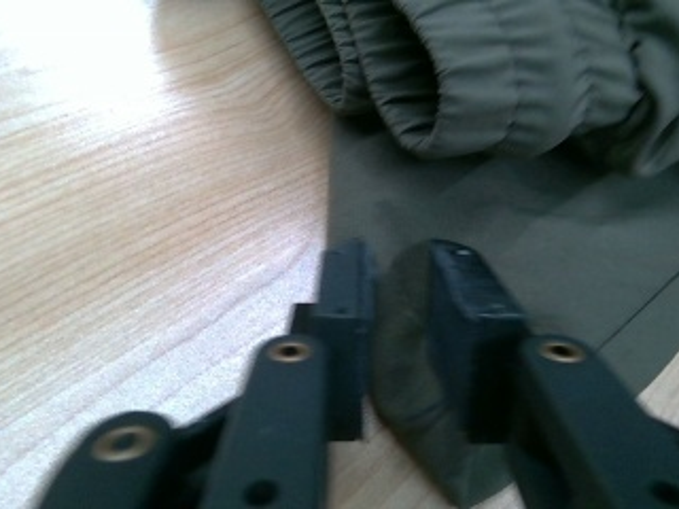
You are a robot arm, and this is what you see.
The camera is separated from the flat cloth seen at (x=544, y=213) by 12.0 centimeters.
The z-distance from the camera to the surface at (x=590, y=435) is 5.2 centimeters.
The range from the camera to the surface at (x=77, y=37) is 14.7 centimeters.
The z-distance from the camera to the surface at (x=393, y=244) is 10.5 centimeters.
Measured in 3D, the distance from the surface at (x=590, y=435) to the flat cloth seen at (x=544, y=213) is 7.9 centimeters.
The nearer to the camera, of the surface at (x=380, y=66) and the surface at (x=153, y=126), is the surface at (x=380, y=66).
